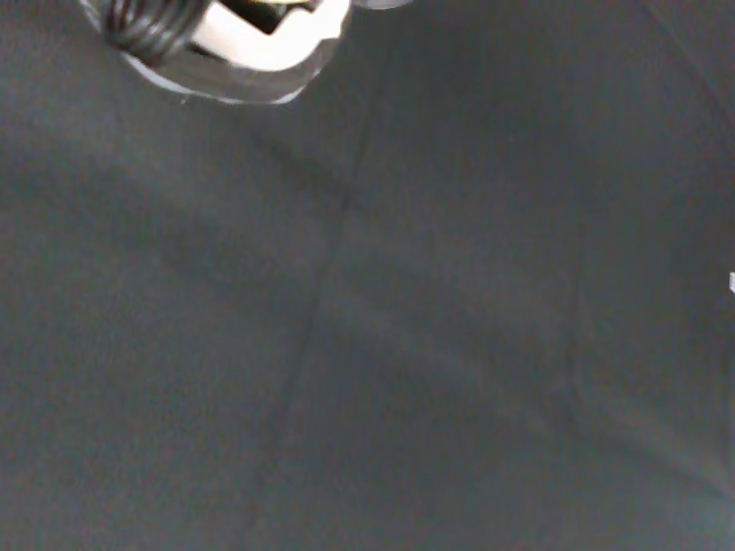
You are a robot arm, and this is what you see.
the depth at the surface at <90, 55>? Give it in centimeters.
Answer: 30.4
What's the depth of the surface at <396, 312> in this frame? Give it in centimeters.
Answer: 39.7
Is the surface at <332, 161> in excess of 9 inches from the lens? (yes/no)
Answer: Yes
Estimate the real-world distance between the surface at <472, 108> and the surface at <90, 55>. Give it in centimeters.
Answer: 25.1
